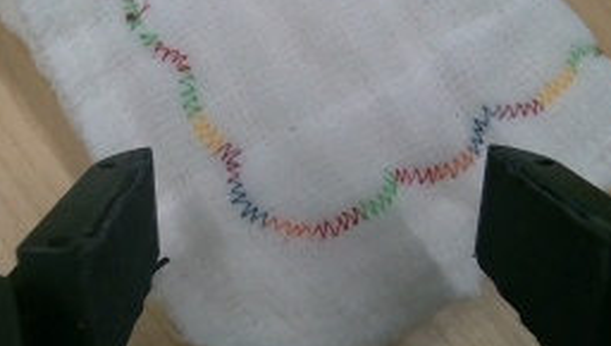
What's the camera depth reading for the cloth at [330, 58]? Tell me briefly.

Maybe 155 mm.

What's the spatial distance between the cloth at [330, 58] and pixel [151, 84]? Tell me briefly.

It comes to 53 mm.

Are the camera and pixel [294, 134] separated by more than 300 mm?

No.

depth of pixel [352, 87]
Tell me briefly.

About 151 mm from the camera.

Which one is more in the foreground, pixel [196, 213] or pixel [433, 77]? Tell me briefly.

The nearer one is pixel [196, 213].

